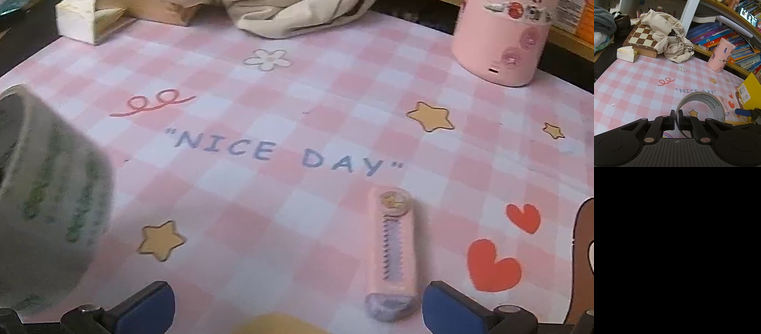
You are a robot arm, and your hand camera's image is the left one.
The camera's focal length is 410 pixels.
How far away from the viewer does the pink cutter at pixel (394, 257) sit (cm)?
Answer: Looks like 19.3 cm.
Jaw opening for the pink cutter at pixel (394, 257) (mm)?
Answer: It's about 24 mm across.
